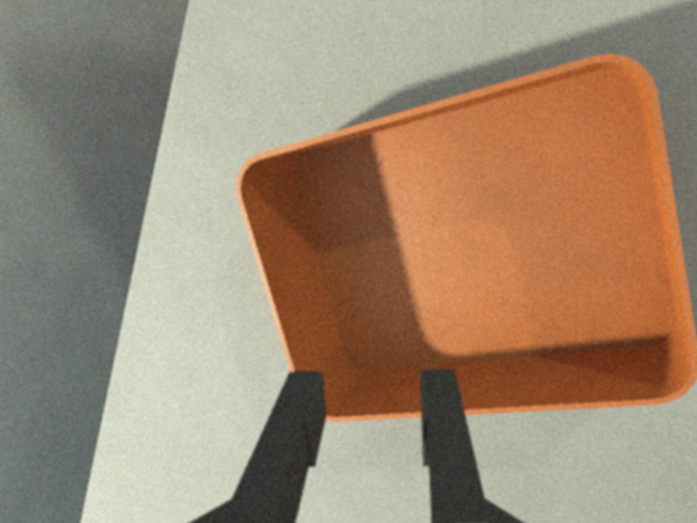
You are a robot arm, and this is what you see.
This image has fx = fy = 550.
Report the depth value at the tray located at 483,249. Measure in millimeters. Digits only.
232

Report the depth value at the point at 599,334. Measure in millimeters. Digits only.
221

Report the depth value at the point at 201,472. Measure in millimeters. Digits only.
348

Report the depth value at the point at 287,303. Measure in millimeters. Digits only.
240

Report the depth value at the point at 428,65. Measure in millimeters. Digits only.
225

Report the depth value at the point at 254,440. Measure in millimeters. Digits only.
322

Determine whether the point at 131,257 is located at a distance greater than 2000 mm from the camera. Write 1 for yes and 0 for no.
0

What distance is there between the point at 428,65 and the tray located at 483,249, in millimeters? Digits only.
80

